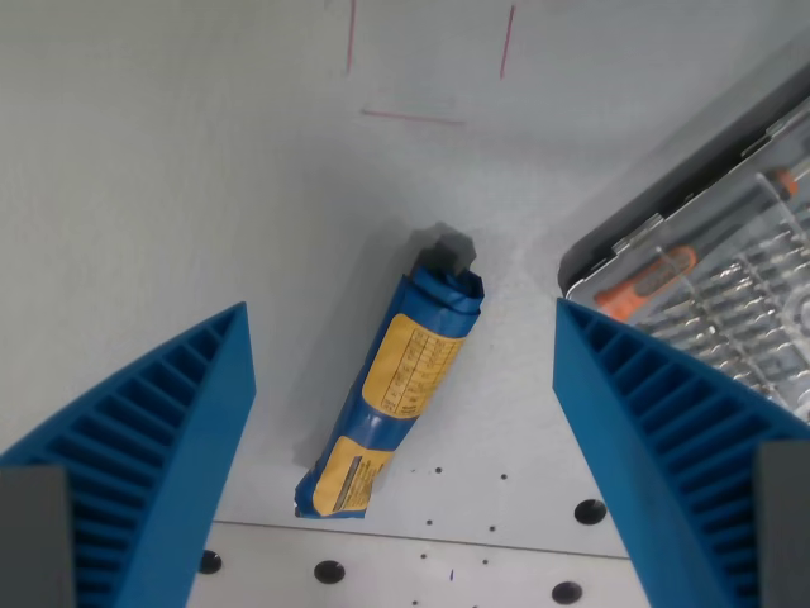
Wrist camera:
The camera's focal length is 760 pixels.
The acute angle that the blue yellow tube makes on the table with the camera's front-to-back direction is 26°.
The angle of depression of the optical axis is 64°.
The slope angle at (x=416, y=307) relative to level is 37°.
